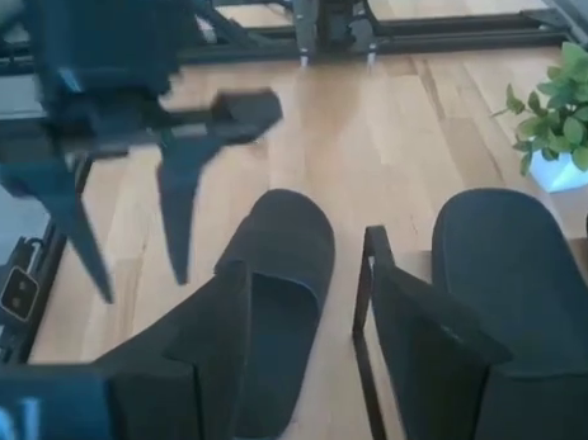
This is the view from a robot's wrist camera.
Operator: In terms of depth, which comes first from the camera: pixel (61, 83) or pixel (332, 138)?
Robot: pixel (61, 83)
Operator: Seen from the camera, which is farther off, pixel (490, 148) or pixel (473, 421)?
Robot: pixel (490, 148)
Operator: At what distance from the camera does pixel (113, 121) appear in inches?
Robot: 7.6 in
